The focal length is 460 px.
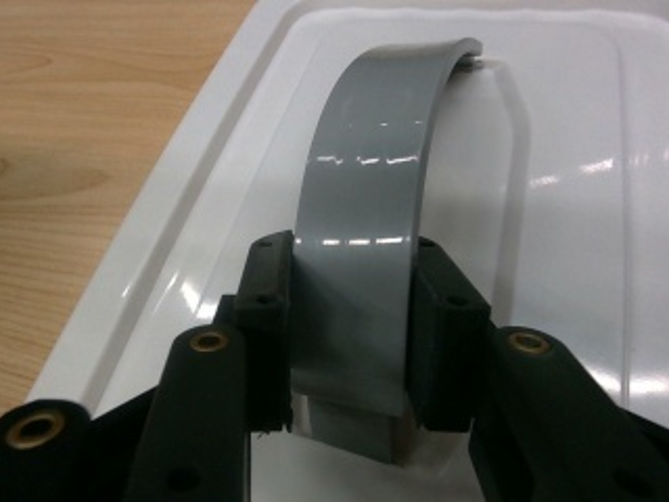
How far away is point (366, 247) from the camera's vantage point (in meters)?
0.085

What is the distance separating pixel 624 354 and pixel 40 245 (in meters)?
0.180

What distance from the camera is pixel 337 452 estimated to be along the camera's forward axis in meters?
0.096

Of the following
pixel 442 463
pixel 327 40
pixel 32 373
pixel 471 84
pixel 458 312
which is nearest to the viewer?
pixel 458 312

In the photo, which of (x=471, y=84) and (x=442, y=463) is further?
(x=471, y=84)

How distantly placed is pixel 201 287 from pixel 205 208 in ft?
0.097

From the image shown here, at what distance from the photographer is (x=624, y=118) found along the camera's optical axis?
0.147 meters

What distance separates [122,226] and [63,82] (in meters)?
0.097

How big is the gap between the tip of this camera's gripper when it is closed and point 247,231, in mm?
44

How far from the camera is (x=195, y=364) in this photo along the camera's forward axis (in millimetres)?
63

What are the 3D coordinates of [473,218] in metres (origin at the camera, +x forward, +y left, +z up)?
(0.137, -0.040, 0.010)

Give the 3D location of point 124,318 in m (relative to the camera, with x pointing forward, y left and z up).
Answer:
(0.134, 0.064, -0.021)

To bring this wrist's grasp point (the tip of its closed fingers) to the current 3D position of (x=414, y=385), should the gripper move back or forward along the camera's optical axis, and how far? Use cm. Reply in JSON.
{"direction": "back", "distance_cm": 2.9}

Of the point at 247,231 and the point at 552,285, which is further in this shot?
the point at 247,231

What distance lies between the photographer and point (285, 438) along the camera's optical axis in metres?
0.098

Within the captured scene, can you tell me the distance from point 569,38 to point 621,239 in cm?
8.2

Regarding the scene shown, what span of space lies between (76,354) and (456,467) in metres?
0.109

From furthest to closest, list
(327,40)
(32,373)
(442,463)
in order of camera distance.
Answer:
(327,40), (32,373), (442,463)

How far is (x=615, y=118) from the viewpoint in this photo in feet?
0.483

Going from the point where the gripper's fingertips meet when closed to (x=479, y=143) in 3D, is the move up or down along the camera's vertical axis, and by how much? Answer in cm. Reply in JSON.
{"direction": "up", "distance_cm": 4.1}

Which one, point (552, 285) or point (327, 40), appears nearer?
point (552, 285)

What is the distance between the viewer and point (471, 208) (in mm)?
138

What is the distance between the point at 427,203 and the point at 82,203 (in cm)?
12.2

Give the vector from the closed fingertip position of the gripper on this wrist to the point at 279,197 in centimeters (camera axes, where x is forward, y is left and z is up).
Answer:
(3.7, 1.8, 2.4)

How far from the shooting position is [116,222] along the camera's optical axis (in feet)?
0.506

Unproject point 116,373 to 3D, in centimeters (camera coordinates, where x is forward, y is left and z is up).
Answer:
(12.7, 6.4, -3.6)

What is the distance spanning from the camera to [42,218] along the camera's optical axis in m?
0.159
